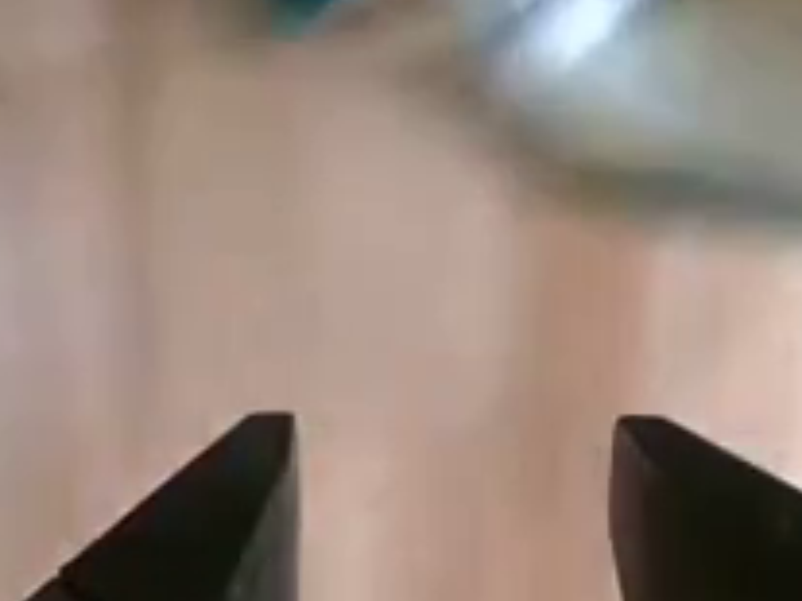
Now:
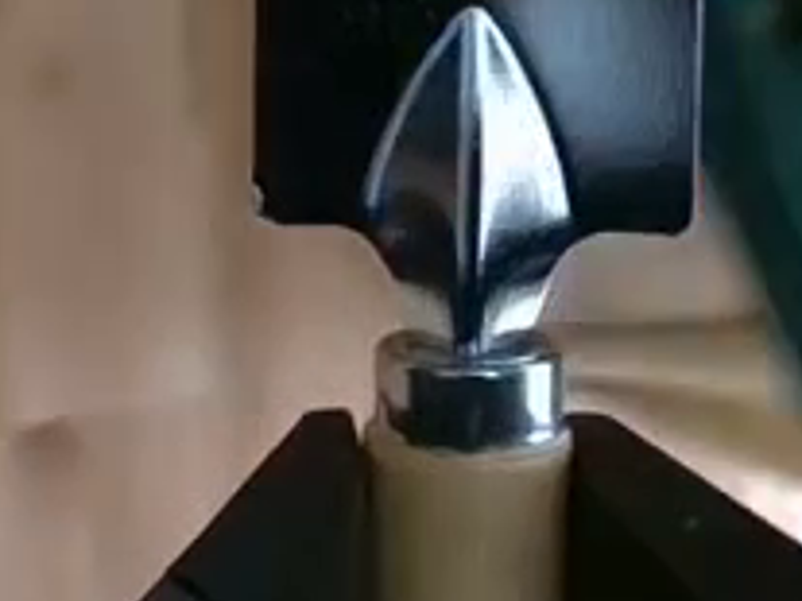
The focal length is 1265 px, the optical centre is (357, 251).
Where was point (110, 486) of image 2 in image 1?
[10, 117]
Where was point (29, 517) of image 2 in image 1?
out of view
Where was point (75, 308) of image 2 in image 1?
out of view
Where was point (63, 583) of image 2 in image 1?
out of view
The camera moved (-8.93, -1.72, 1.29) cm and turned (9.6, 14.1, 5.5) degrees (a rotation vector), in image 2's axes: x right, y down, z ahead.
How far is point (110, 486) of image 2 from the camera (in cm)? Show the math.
Same point in image 1: (10, 117)
Lens distortion: small
Without the rotation = (10, 117) rotated by (-9.6, -14.1, -5.5) degrees = (-358, 381)
Disparity in x = -358 - 110 = -468 px
Pixels from centre = -358 - 357 = -715 px
Depth = (focal length · move right - pixels from centre · move ahead) / disparity = (1265 · (-8.93) - (-715) · 1.29) / (-468) = (-11296.45 - (-922.35)) / (-468) = -10374.1 / (-468) = 22.2 cm
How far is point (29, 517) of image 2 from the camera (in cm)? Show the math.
Same point in image 1: out of view, so can't triangulate
Depth ≈ 21.6 cm
